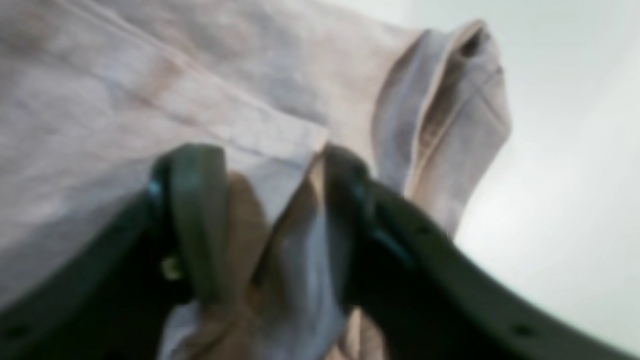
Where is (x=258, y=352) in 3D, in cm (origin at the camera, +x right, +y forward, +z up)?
(-1.7, 10.0, -4.8)

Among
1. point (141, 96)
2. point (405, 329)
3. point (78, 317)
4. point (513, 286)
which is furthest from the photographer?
point (513, 286)

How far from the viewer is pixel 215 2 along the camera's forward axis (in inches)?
4.47

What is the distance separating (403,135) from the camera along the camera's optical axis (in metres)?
0.118

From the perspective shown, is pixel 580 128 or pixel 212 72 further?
pixel 580 128

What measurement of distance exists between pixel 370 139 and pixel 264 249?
48 millimetres

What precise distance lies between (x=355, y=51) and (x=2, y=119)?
4.22 inches

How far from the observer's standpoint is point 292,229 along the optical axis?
107mm

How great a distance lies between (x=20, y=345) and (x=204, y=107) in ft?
0.256

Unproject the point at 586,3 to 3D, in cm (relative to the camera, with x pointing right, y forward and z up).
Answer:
(10.7, 17.0, 7.1)

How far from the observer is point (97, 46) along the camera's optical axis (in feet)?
0.342

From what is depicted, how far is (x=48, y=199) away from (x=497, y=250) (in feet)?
0.496

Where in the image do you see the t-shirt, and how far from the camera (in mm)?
(5, 91), 98 mm

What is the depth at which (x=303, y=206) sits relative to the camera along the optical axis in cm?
10.9

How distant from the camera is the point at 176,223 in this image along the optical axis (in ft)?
0.262

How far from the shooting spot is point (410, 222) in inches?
3.27

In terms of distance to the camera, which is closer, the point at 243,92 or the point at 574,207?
the point at 243,92

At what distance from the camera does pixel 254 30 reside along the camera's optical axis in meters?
0.116
